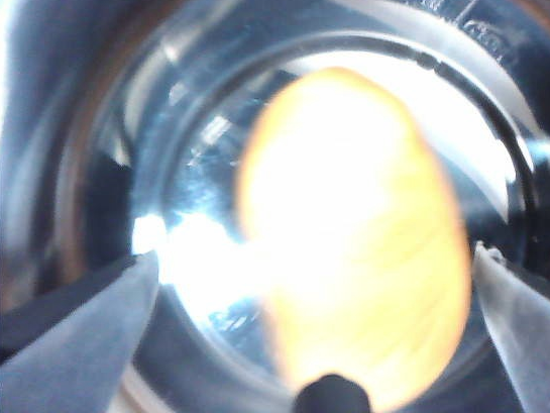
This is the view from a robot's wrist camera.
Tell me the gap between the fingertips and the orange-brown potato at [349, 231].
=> 29 mm
